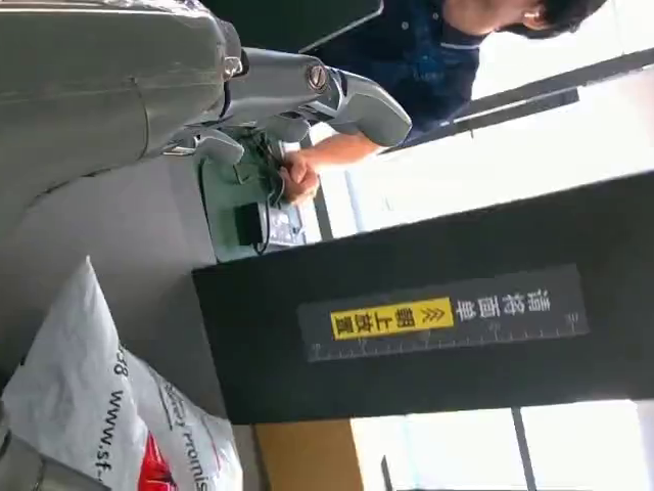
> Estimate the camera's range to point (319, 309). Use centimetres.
Around 35 centimetres
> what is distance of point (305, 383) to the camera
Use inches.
Around 14 inches
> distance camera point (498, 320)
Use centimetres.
Around 32 centimetres
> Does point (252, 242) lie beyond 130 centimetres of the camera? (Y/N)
N
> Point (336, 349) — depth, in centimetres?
Around 35 centimetres
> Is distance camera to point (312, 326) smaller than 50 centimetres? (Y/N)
Y
